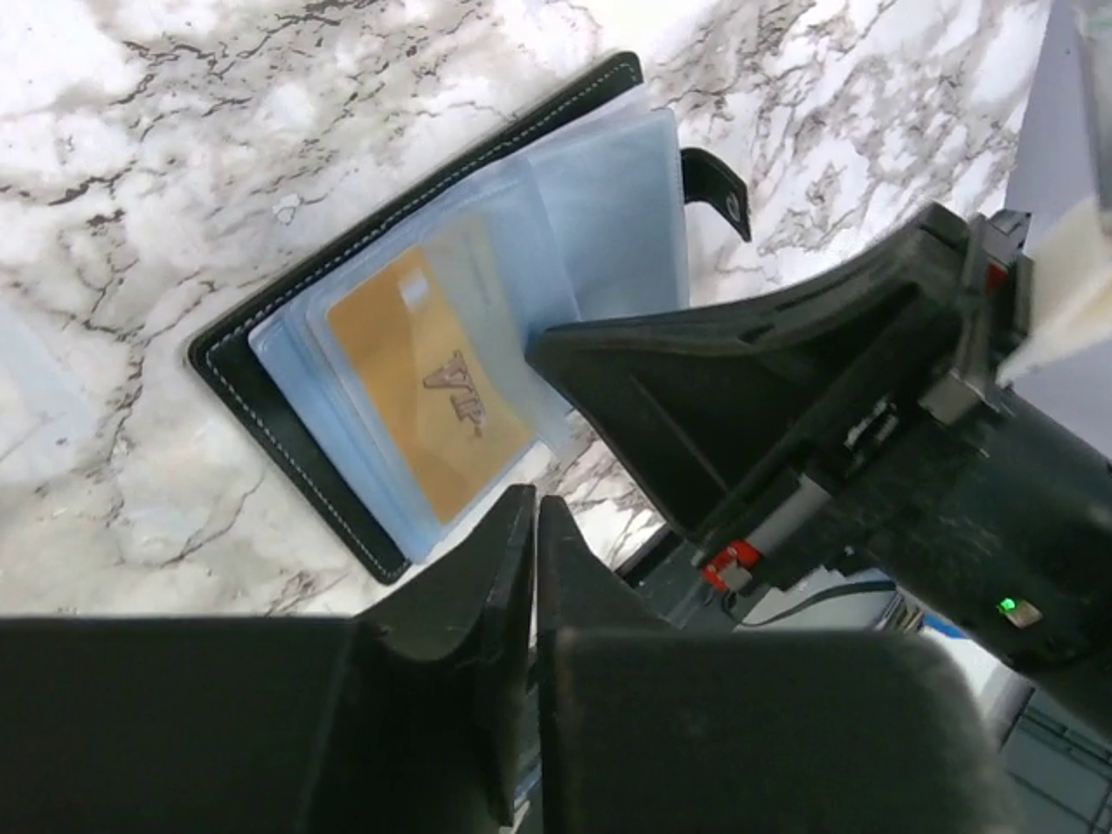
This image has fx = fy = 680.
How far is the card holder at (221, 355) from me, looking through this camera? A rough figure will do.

About 16 centimetres

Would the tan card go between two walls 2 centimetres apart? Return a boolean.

False

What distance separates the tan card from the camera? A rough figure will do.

About 18 centimetres

